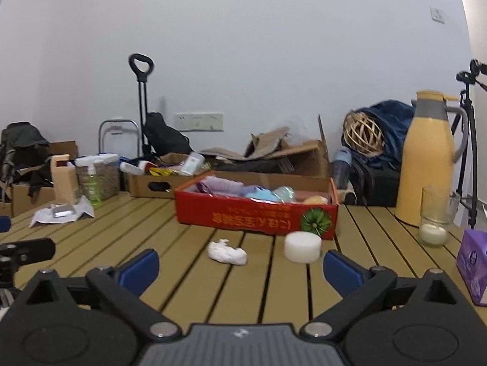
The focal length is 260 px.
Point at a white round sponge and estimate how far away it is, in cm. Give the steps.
Pixel: (302, 246)
Edge pixels: (284, 246), (321, 248)
Apparent span = sqrt((321 - 284)^2 + (248 - 246)^2) = 37 px
Real span: about 5.9 cm
Distance from the camera = focal length * real span / apparent span = 260 * 5.9 / 37 = 41.5 cm
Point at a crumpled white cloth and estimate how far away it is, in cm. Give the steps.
Pixel: (226, 252)
Edge pixels: (206, 248), (246, 255)
Apparent span = sqrt((246 - 206)^2 + (255 - 248)^2) = 41 px
Real span: about 6.5 cm
Distance from the camera = focal length * real span / apparent span = 260 * 6.5 / 41 = 41.2 cm
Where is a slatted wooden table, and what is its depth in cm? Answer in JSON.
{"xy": [171, 236], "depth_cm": 48.6}
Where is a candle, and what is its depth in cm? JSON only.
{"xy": [434, 218], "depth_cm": 39.9}
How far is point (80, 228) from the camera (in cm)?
50.2
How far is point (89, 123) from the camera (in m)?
1.363
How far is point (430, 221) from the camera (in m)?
0.408
